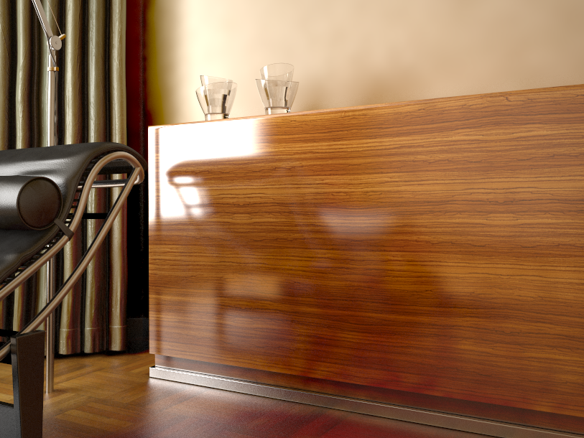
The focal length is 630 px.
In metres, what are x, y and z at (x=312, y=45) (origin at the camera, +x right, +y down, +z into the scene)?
(0.08, -0.68, 2.43)

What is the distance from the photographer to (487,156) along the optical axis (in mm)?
1674

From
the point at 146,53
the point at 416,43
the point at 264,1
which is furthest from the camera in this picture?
the point at 146,53

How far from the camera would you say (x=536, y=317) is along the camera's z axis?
1.64 m

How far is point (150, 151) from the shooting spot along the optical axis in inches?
90.4

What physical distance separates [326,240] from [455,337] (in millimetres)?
457

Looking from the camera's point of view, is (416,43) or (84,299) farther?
(84,299)

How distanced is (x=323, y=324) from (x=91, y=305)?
1126 millimetres

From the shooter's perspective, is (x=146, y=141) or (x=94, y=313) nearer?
(x=94, y=313)

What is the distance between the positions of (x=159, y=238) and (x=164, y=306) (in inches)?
9.4

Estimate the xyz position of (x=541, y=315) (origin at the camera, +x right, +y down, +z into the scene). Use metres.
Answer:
(0.63, 0.24, 1.63)

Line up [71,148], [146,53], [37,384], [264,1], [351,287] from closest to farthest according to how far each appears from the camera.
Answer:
1. [37,384]
2. [71,148]
3. [351,287]
4. [264,1]
5. [146,53]

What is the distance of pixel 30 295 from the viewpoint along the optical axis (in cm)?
268

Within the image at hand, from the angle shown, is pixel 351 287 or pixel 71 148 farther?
pixel 351 287

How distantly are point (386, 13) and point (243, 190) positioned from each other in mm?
849

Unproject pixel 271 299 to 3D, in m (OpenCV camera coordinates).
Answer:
(-0.06, 0.25, 2.05)

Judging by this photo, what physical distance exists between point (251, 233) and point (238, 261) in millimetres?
104

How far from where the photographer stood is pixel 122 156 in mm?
1742

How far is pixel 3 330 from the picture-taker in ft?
5.06

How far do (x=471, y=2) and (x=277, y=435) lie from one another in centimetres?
150

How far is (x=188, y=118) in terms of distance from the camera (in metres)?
2.77

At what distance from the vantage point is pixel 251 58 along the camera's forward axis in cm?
258

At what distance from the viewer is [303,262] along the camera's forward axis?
1.98 meters
